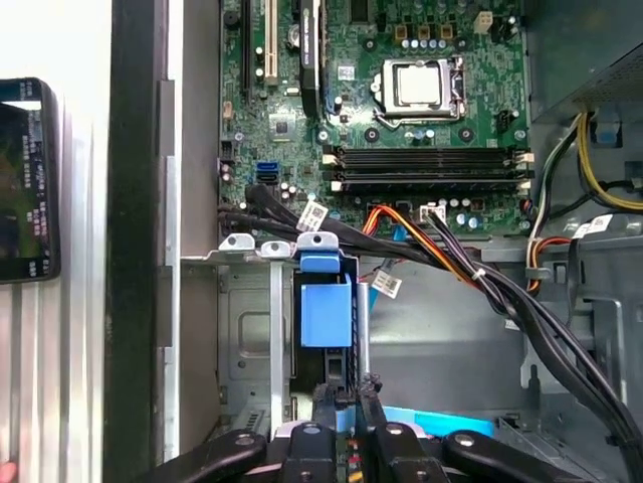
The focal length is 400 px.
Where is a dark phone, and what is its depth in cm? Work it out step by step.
Location: (30, 238)
Edges: (30, 77), (30, 281)
Size in pixels = 281 - 77 = 204 px
True size ≈ 16.5 cm
Distance from the camera = focal length × true size / size in pixels = 400 × 16.5 / 204 = 32.4 cm
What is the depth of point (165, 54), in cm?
16.1
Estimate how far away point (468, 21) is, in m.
0.321
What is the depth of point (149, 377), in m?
0.149
